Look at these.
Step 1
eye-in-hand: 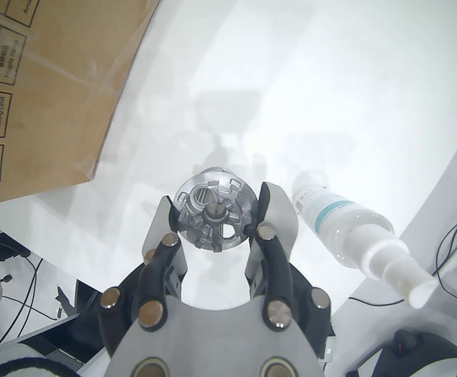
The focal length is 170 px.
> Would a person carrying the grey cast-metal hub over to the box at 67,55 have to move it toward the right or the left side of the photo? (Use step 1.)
Left.
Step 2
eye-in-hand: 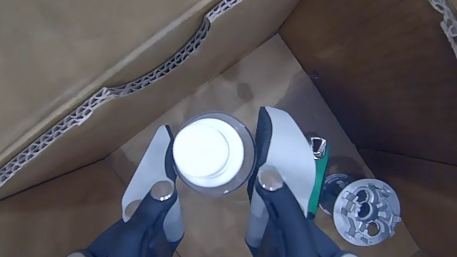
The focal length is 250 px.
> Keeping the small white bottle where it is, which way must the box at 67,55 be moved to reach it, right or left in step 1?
Right.
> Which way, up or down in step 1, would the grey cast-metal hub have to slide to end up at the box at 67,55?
Up.
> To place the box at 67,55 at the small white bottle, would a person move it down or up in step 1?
Down.
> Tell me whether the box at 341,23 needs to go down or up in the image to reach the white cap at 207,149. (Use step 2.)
Down.
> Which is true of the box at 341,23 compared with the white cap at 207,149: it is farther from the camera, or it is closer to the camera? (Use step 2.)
Farther.
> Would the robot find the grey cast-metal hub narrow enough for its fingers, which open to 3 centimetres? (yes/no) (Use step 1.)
No.
